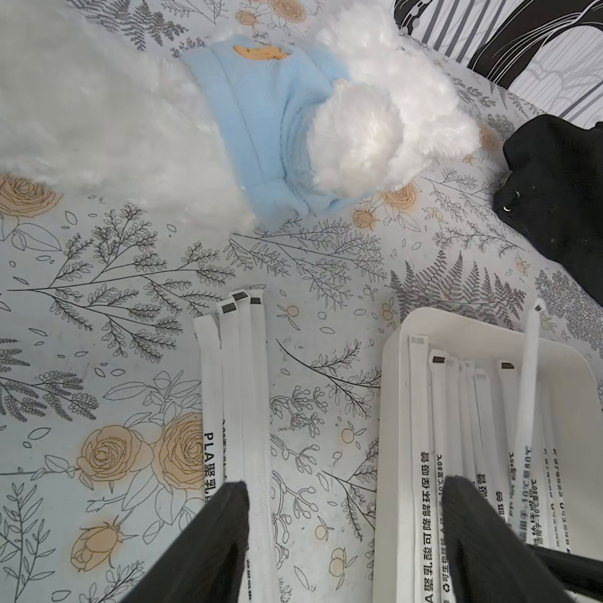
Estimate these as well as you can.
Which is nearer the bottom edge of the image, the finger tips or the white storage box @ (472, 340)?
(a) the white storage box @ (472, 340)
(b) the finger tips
b

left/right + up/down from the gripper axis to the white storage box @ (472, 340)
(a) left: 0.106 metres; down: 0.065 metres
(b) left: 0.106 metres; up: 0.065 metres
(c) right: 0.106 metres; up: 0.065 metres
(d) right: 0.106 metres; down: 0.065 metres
d

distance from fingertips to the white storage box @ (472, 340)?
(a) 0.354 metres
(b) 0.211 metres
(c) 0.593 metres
b

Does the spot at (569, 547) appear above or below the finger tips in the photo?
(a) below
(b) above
a

